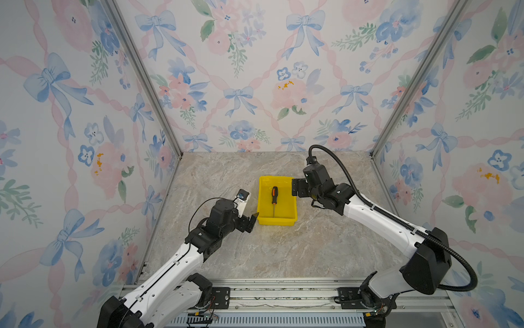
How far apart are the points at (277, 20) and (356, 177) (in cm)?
82.1
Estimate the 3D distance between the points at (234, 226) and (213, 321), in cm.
35.0
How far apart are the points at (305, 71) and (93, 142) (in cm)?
83.5
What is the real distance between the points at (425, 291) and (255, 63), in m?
0.933
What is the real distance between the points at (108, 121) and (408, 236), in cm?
94.3
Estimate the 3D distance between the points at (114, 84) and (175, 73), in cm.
24.1
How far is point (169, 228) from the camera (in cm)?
93.5
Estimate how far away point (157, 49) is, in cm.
82.3
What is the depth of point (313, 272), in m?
0.816
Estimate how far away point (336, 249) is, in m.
0.874
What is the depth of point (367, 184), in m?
1.084
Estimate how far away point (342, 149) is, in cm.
124.7
